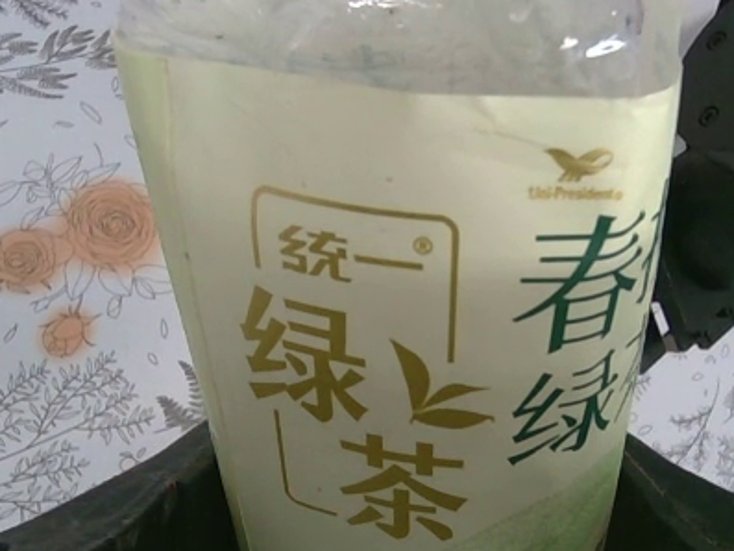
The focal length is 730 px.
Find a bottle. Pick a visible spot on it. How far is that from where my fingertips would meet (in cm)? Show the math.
Where the fingertips would meet: pixel (416, 416), depth ≈ 14.9 cm
Bottle: pixel (400, 341), depth ≈ 7.4 cm
Forward = object depth - fingertip depth = 7.4 - 14.9 = -7.5 cm
Right of the fingertips ≈ -0.2 cm
Down from the fingertips ≈ -1.7 cm
Straight-line distance = √(forward² + right² + down²) = √((-7.5)² + (-0.2)² + (-1.7)²) = 7.7 cm
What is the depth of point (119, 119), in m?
0.355
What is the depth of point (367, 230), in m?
0.068
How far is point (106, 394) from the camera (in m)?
0.329
